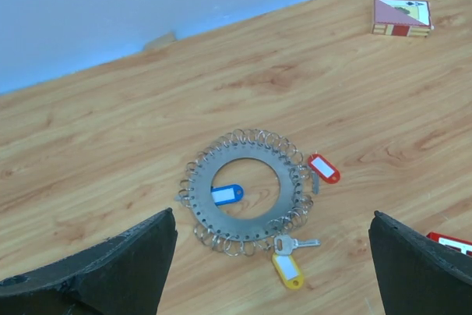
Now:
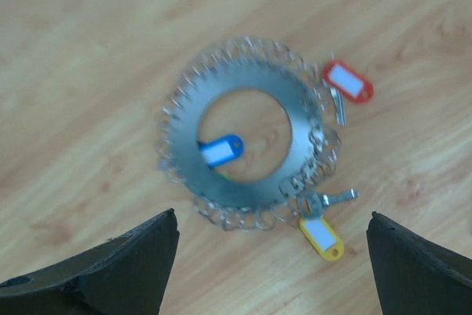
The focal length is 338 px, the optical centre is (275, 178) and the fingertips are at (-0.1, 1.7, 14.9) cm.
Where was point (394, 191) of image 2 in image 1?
[347, 246]
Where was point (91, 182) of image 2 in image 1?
[119, 200]
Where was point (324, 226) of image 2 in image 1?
[291, 261]
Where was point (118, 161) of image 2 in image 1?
[147, 188]
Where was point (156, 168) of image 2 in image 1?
[173, 198]
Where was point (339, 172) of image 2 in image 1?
[308, 226]
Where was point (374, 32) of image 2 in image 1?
[345, 143]
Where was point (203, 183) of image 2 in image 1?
[206, 213]
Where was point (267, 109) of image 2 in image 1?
[265, 175]
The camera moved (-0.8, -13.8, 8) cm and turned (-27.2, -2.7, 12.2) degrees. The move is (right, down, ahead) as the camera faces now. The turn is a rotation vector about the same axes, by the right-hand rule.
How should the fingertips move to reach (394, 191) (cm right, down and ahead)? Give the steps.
In image 1: (347, 246)
Lens distortion: small
Corrected for the turn = (347, 246) rotated by (27.2, 2.7, -12.2) degrees = (362, 64)
Parallax in y = 64 - 191 = -127 px
Pixels from centre = 64 - 178 = -114 px
Depth = (focal length · move down - pixels from centre · move ahead) / parallax = (338 · (-13.8) - (-114) · 8) / (-127) = (-4664.4 - (-912)) / (-127) = -3752.4 / (-127) = 29.5 cm
Right of the camera = (x - centre x) · depth / focal length = (394 - 275) · 29.5 / 338 = 10.4 cm
Down from the camera = (y - centre y) · depth / focal length = (191 - 178) · 29.5 / 338 = 1.1 cm
From the fingertips = (right, down, depth) - fingertips = (10.4, 1.1, 29.5) - (-0.1, 1.7, 14.9) = (10.5, -0.6, 14.6) cm
Between the fingers? no
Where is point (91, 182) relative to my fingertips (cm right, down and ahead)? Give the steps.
In image 1: (119, 200)
Lens distortion: small
Corrected for the turn = (119, 200) rotated by (27.2, 2.7, -12.2) degrees = (120, 68)
Parallax in y = 68 - 182 = -114 px
Pixels from centre = 68 - 178 = -110 px
Depth = (focal length · move down - pixels from centre · move ahead) / parallax = (338 · (-13.8) - (-110) · 8) / (-114) = (-4664.4 - (-880)) / (-114) = -3784.4 / (-114) = 33.2 cm
Right of the camera ≈ -18.3 cm
Down from the camera ≈ 0.4 cm
From the fingertips = (right, down, depth) - fingertips = (-18.3, 0.4, 33.2) - (-0.1, 1.7, 14.9) = (-18.2, -1.3, 18.3) cm
Between the fingers? no
